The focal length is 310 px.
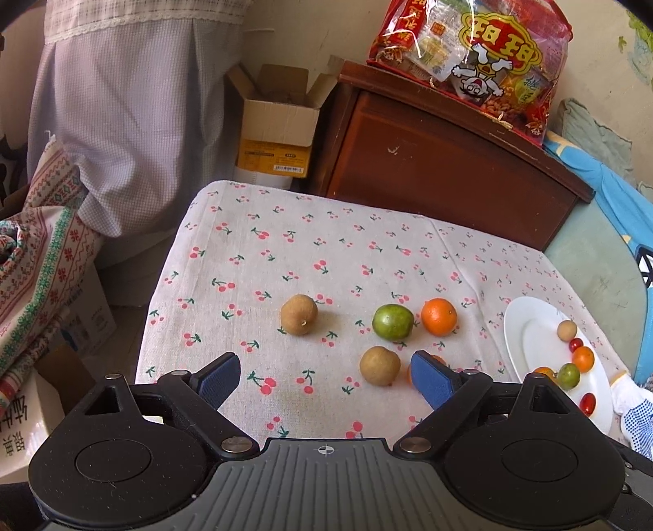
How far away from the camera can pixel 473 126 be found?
325 mm

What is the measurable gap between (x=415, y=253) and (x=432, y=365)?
0.24 meters

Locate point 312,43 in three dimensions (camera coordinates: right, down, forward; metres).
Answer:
(-0.036, -0.571, 0.565)

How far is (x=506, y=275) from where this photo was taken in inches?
14.38

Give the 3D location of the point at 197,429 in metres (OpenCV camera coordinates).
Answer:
(-0.032, 0.036, 0.064)

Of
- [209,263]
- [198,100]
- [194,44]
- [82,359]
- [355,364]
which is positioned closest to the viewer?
[355,364]

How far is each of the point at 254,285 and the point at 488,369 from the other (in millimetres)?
218

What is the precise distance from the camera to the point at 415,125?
34.1 centimetres

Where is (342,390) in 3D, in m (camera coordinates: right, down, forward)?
(0.010, 0.072, 0.195)

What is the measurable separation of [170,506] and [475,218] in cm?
50.1

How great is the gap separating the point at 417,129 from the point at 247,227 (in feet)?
0.81

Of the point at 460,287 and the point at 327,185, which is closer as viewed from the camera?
the point at 460,287

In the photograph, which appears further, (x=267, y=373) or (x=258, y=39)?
(x=258, y=39)

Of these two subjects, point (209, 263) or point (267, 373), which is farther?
point (209, 263)

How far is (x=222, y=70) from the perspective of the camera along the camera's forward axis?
36.2 centimetres

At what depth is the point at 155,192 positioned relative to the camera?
36.8 centimetres

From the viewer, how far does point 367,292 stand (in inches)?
10.64

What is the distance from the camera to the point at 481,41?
0.35m

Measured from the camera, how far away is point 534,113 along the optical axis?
0.42m

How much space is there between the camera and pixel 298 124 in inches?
17.78

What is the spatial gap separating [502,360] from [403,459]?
25.1 centimetres

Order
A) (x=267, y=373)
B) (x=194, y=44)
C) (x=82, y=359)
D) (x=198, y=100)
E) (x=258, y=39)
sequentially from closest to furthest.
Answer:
(x=267, y=373) < (x=194, y=44) < (x=198, y=100) < (x=82, y=359) < (x=258, y=39)

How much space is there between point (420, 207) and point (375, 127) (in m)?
0.14
